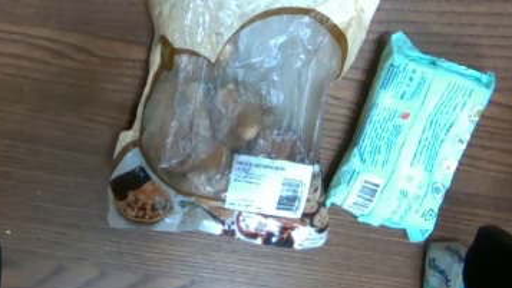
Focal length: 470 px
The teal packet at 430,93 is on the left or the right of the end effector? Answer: Right
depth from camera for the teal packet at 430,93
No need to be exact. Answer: 29 centimeters
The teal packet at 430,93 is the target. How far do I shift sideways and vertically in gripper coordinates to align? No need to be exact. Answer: 13 centimeters to the right, 6 centimeters down
